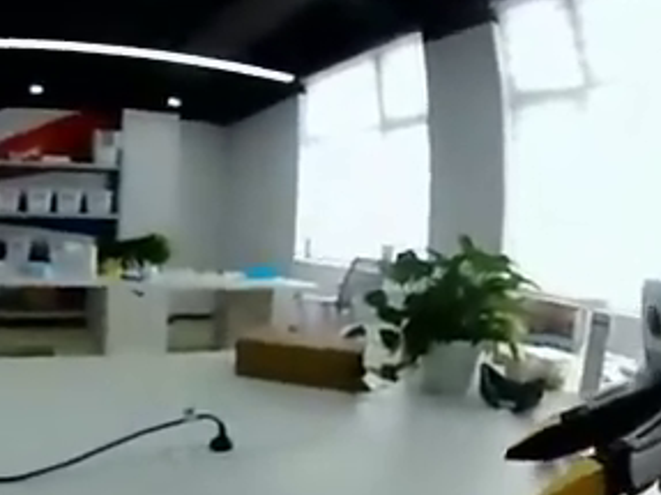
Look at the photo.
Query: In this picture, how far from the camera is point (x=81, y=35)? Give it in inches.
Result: 158.8in.
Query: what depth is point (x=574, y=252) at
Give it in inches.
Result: 105.3in.
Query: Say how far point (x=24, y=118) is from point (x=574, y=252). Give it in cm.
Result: 595.6cm.
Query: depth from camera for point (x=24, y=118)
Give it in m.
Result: 5.081m.
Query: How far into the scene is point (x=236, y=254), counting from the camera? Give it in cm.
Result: 607.1cm.
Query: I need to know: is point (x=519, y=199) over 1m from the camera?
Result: Yes.
